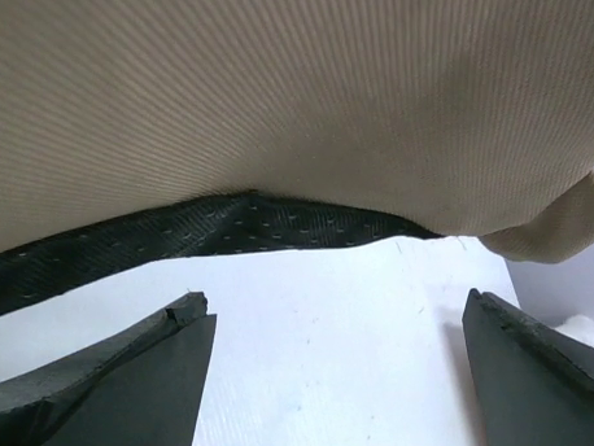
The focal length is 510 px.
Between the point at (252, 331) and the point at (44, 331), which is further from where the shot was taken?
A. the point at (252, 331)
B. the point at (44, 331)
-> A.
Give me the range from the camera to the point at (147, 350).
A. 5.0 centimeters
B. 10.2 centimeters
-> B.
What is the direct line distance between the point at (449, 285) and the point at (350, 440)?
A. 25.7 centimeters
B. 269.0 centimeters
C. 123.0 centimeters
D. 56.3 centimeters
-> A.
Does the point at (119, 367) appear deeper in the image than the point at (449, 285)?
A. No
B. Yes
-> A.
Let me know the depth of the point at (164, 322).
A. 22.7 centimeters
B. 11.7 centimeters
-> B.
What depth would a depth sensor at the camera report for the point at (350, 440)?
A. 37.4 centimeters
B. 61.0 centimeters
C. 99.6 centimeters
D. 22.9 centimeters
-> A.
